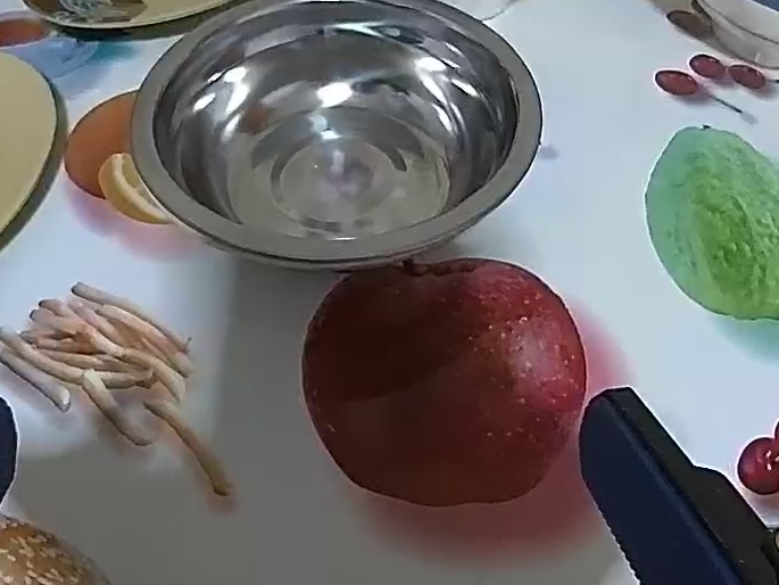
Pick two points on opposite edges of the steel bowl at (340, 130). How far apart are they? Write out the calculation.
Physical span: about 12.7 cm
Edge pixels: (134, 117), (540, 135)
Apparent span = sqrt((540 - 134)^2 + (135 - 117)^2) = 406 px
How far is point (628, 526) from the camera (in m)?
0.085
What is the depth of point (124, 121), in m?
0.279
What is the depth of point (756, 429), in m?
0.166
